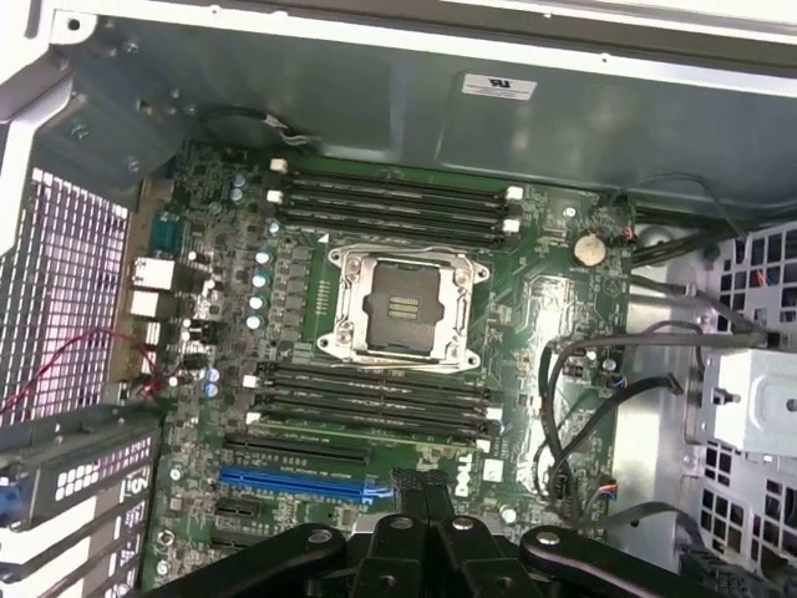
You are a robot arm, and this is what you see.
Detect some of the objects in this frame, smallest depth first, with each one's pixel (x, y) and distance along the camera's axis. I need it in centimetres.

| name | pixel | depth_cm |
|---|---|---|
| black cable | [635, 513] | 28.8 |
| blue PCIe slot | [364, 492] | 29.8 |
| black RAM slot | [233, 441] | 30.5 |
| black RAM slot | [219, 538] | 30.5 |
| black RAM slot | [224, 506] | 30.7 |
| black RAM slot | [272, 410] | 30.7 |
| black cable | [669, 383] | 30.8 |
| black RAM slot | [389, 410] | 31.0 |
| black RAM slot | [355, 390] | 31.1 |
| green motherboard | [367, 320] | 31.2 |
| silver CPU socket | [396, 307] | 31.3 |
| black RAM slot | [377, 212] | 31.8 |
| black RAM slot | [330, 223] | 31.8 |
| black RAM slot | [353, 194] | 31.8 |
| black RAM slot | [429, 191] | 31.8 |

